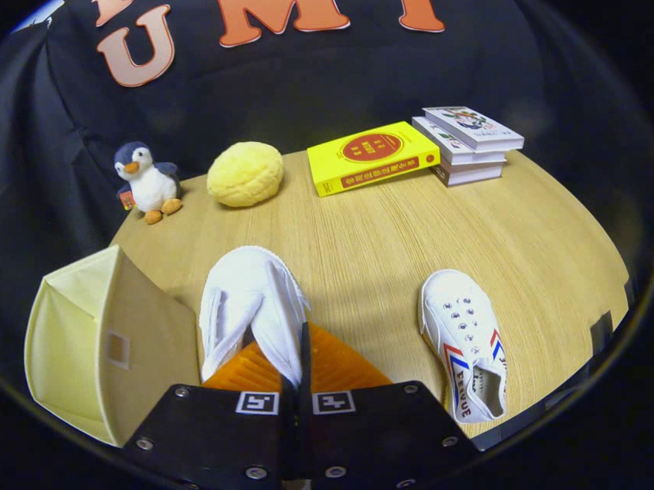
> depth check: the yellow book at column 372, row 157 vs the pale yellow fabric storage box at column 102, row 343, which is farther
yellow book
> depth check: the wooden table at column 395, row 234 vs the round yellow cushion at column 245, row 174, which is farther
round yellow cushion
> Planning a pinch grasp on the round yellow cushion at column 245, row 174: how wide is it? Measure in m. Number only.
0.156
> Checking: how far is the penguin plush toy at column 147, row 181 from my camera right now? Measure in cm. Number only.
53.6
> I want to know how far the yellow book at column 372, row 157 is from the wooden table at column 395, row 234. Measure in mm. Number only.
197
